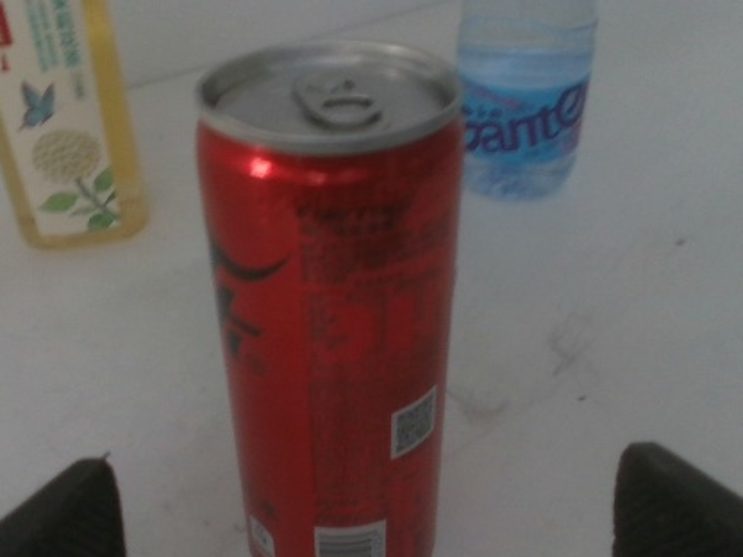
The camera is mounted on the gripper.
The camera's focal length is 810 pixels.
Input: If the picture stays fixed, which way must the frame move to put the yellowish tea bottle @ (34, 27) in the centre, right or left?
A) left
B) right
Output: A)
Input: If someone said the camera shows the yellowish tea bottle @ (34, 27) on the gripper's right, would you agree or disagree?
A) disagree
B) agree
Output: A)
